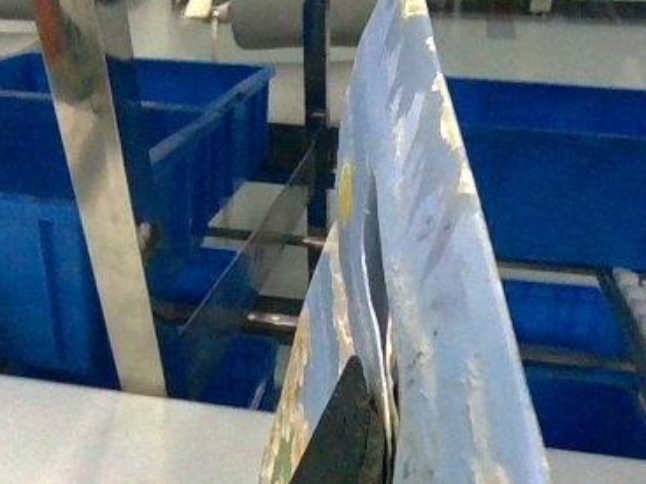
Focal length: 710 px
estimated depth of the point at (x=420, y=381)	8 centimeters
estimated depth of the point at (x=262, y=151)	114 centimeters
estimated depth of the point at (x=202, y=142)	83 centimeters
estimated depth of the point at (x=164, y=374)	52 centimeters
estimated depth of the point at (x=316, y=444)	8 centimeters
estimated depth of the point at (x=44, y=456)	49 centimeters
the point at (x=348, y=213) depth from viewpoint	13 centimeters
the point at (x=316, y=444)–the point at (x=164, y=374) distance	46 centimeters
